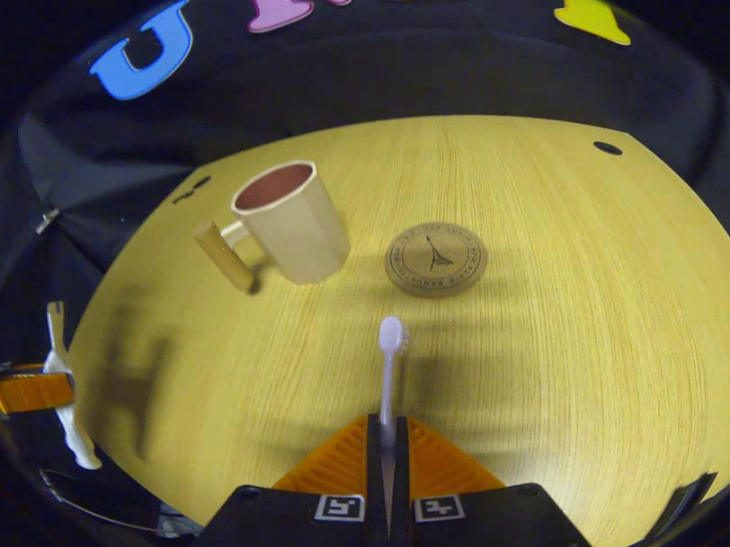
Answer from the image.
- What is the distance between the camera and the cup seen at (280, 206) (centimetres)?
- ~19.2 centimetres
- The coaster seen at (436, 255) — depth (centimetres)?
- ~25.0 centimetres
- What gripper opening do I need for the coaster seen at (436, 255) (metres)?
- ~0.090 metres
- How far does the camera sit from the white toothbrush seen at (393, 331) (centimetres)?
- ~16.5 centimetres
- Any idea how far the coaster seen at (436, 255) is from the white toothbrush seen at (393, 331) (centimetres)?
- ~11.5 centimetres
